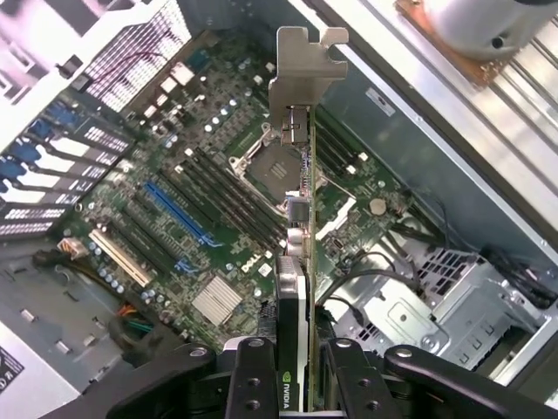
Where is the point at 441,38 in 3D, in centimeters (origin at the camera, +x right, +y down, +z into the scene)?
(20.4, -21.8, 42.5)

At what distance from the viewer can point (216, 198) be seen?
0.402 metres

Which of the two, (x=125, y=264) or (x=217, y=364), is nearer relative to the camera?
(x=217, y=364)

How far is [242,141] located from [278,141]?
4.2cm

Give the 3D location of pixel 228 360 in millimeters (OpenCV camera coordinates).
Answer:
(-15, 44, 104)

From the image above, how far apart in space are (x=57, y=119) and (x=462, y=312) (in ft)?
1.324

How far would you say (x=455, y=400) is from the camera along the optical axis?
0.083 m

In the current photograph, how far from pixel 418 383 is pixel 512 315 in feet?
0.958

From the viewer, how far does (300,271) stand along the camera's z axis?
143 millimetres

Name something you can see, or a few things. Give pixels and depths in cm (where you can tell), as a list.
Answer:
- motherboard (218,202): 40.1 cm
- silvery bracket (301,78)

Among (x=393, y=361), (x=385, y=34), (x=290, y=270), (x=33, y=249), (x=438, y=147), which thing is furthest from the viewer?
(x=385, y=34)

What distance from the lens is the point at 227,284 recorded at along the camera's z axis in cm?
39.7

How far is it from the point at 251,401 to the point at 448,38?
481 millimetres

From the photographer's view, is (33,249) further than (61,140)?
Yes

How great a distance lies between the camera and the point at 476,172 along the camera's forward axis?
0.858 ft

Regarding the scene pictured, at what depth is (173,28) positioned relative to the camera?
0.325m

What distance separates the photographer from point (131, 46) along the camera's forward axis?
29.7cm

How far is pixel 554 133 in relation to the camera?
1.457ft
